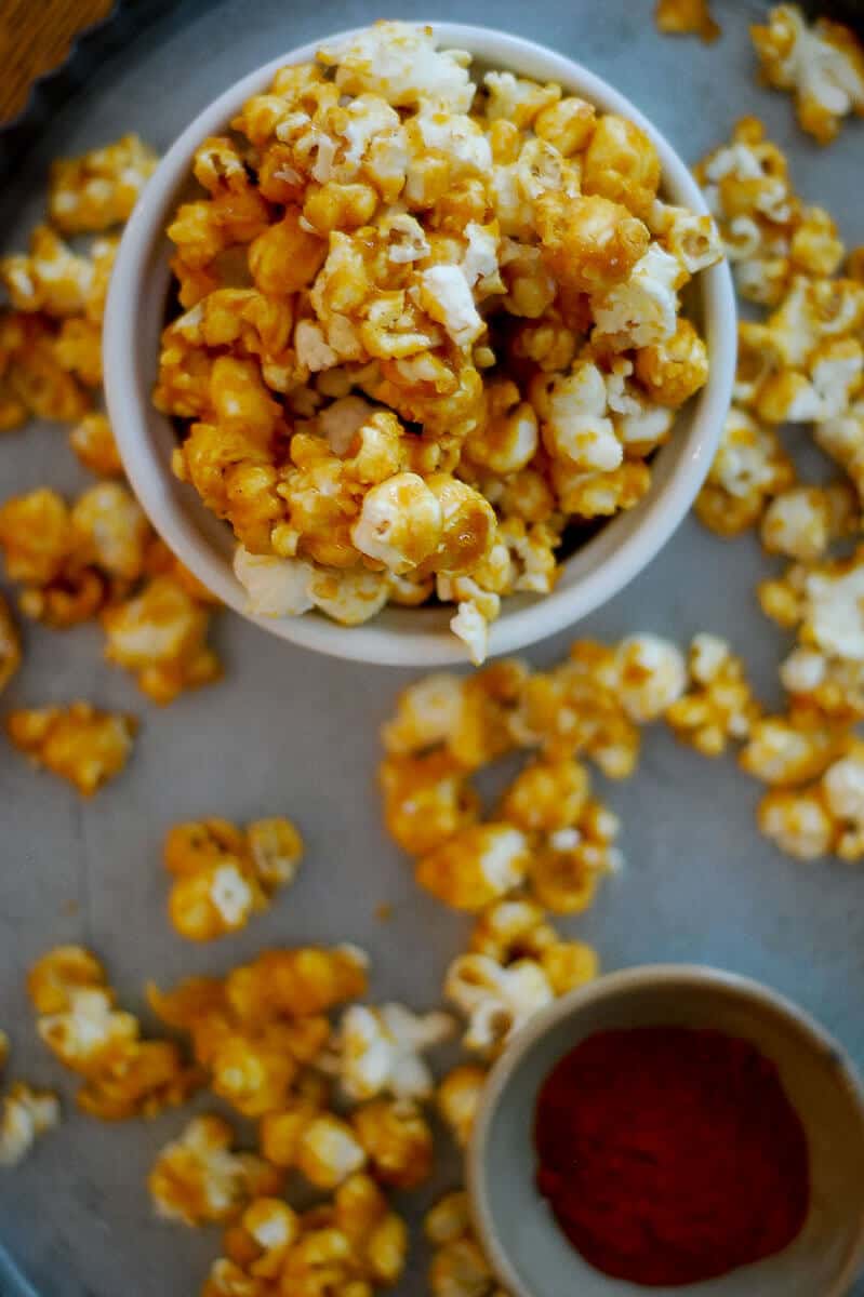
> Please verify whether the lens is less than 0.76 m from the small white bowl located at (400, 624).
yes
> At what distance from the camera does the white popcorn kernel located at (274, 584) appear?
around 0.371 m
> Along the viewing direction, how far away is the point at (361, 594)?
around 0.376 m
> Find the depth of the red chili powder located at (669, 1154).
around 0.431 m
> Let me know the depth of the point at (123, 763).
around 0.452 m
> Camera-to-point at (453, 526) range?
around 0.354 m
